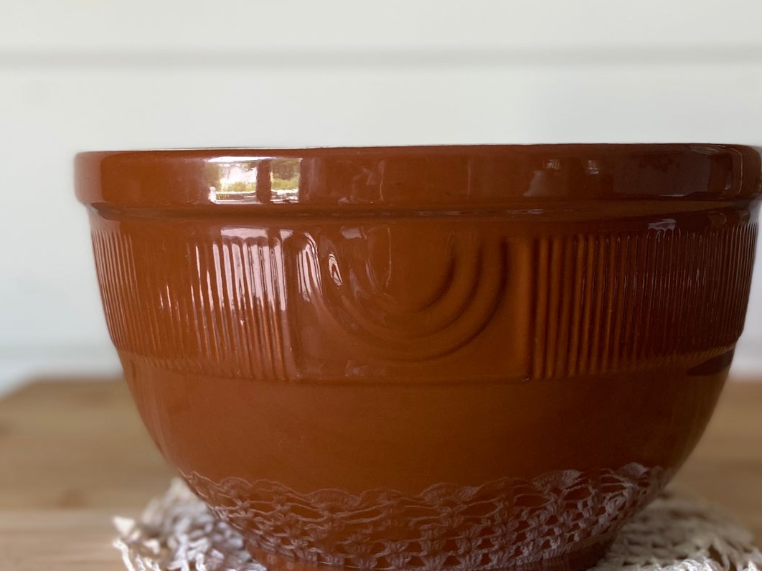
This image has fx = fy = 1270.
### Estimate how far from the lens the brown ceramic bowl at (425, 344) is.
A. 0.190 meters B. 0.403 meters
B

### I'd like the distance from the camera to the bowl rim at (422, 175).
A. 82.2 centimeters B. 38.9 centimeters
B

